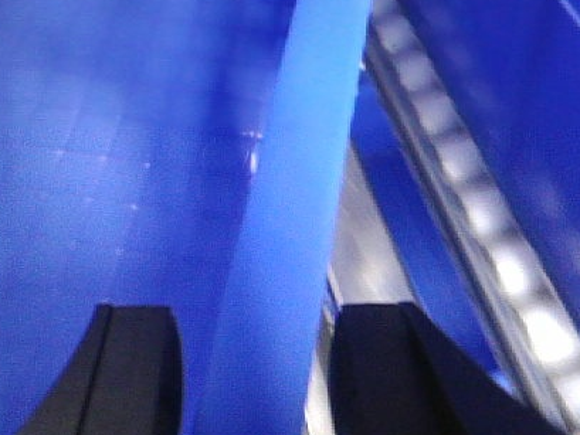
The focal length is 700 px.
How far from the camera would you say the spot at (57, 165) is, in cm? Digits only.
31.7

Which is closer to where the photo was taken from, the spot at (316, 41) or the spot at (251, 262)?
spot at (251, 262)

How far is the spot at (254, 284) from where the picture was taken, in cm? Digits only.
13.9

